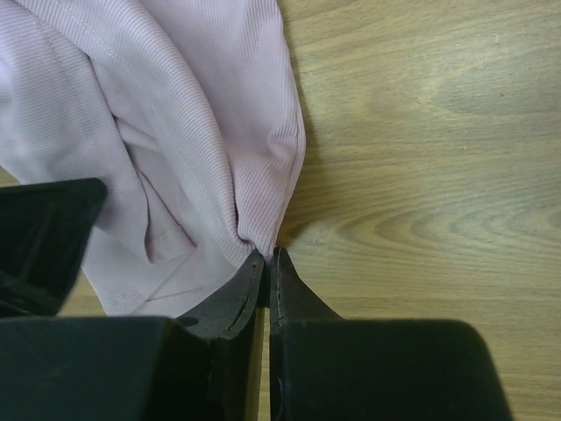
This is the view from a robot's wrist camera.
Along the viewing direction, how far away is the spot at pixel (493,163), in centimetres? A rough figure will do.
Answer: 17 centimetres
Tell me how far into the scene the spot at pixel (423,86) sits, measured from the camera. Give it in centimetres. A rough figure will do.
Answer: 17 centimetres
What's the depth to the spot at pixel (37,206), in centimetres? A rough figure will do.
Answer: 17 centimetres
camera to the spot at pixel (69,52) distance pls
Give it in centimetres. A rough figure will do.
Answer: 19 centimetres
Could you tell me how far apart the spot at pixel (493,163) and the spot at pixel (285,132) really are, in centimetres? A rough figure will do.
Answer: 11 centimetres
